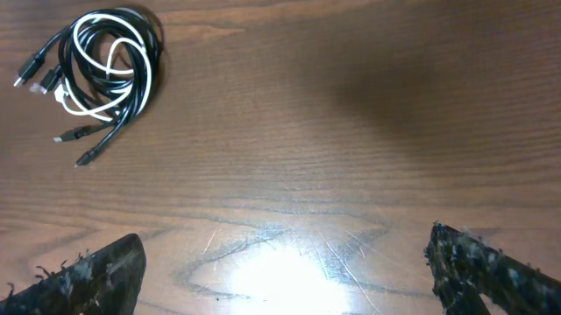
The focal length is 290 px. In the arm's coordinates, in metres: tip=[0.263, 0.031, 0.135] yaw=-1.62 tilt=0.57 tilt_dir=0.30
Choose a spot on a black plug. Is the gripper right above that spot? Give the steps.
Black plug: pixel (36, 60)
Where the gripper would land: (315, 216)
Offset right in the picture ≈ -0.295 m
Offset up in the picture ≈ 0.157 m
Picture right, in the arm's axes = (cos(yaw), sin(yaw)) = (cos(-1.62), sin(-1.62)) = (-0.049, -0.999)
Picture up, in the arm's axes = (-sin(yaw), cos(yaw)) = (0.999, -0.049)
Move = offset right * picture right + offset up * picture up = -0.295 * (-0.049, -0.999) + 0.157 * (0.999, -0.049) = (0.171, 0.287) m
Goal = tip + move = (0.263, 0.031) + (0.171, 0.287) = (0.434, 0.318) m
Length of the move = sqrt(0.171^2 + 0.287^2) = 0.334 m
Lined up (within 0.02 m)? 0.334 >= 0.02, so no
